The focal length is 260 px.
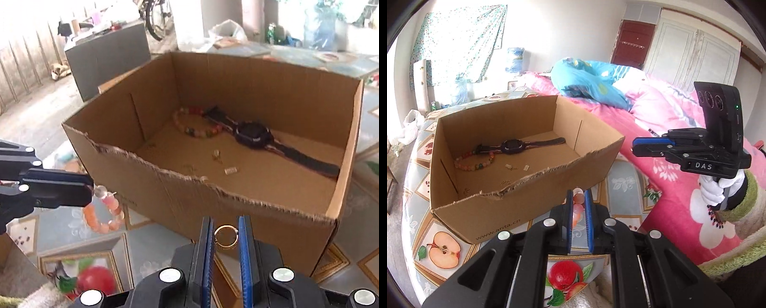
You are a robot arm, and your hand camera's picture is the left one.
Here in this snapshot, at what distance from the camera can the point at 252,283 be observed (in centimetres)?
7.2

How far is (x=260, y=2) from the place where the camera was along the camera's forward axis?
5.842 ft

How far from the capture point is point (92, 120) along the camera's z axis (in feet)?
1.027

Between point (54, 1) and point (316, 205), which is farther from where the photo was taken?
point (54, 1)

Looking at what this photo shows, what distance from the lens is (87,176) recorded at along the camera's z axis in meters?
0.179

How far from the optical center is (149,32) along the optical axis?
6.742 feet

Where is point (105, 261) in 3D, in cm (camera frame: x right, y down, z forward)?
(-9.6, 11.6, 26.2)

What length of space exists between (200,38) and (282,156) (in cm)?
172.0

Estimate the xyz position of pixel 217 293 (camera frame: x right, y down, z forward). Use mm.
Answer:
(22, 129, 216)

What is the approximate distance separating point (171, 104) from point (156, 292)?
1.257 feet

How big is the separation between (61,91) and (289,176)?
210.7cm

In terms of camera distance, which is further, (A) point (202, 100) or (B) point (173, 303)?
(A) point (202, 100)

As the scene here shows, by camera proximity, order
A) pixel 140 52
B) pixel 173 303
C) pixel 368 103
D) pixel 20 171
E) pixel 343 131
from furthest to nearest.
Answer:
pixel 140 52, pixel 368 103, pixel 343 131, pixel 20 171, pixel 173 303

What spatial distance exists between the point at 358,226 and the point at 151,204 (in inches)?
8.52

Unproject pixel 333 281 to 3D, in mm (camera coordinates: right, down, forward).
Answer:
(126, 117, 188)

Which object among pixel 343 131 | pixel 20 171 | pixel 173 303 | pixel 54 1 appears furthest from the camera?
pixel 54 1

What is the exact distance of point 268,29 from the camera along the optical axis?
6.314 feet

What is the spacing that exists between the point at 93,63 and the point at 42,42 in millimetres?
1131

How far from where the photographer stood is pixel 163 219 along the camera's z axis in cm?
26.8

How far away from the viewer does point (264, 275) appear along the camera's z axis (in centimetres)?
7.7

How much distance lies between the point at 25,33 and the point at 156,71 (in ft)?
7.764

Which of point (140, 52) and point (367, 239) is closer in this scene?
point (367, 239)

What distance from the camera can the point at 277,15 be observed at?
1.893 meters
